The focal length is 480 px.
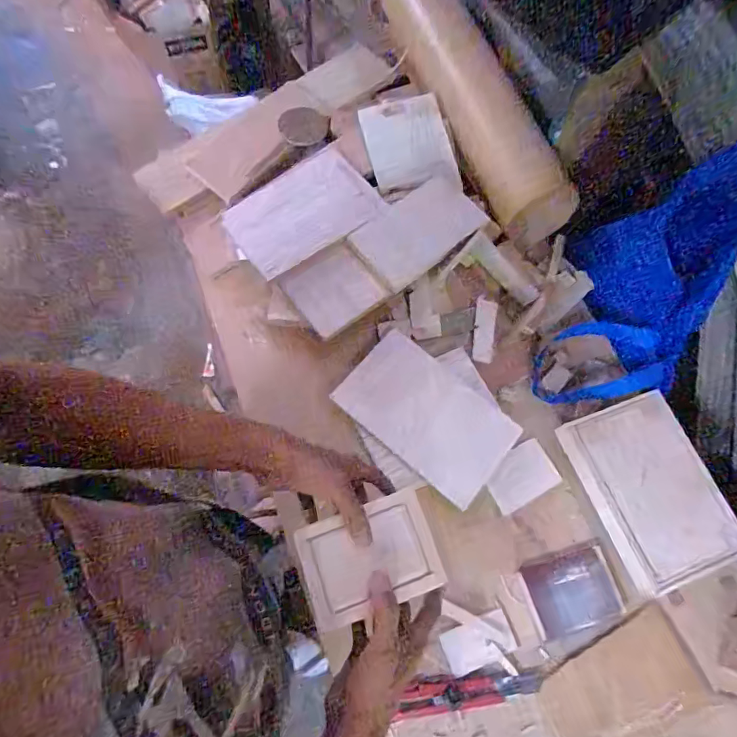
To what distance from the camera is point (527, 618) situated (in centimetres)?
56.4

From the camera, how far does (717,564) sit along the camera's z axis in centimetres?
55.8

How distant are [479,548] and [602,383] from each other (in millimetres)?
276

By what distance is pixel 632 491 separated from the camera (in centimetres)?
58.6

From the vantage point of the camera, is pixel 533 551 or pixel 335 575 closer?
pixel 335 575

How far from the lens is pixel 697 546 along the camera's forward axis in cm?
56.4

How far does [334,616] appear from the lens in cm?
42.1

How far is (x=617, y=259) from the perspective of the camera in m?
0.687

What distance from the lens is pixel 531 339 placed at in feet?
2.232

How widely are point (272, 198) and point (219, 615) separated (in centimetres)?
54.3

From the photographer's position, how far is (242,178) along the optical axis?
75.7cm

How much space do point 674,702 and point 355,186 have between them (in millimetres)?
754

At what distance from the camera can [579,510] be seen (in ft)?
2.014

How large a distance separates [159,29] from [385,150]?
4.097 feet

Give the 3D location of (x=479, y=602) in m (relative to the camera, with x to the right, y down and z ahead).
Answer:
(0.132, 0.278, 0.568)

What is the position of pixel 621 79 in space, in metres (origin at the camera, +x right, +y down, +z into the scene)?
(0.349, -0.398, 0.657)

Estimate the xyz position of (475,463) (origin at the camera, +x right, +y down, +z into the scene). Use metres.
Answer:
(0.139, 0.123, 0.620)

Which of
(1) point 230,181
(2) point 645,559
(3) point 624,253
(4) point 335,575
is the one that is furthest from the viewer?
(1) point 230,181

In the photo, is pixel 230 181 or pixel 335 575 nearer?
pixel 335 575

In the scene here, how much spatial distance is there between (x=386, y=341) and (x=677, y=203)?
16.87 inches

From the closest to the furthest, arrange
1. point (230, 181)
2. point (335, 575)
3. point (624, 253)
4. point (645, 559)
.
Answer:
point (335, 575)
point (645, 559)
point (624, 253)
point (230, 181)

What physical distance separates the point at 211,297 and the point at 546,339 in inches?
18.90

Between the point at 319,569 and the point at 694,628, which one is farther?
the point at 694,628
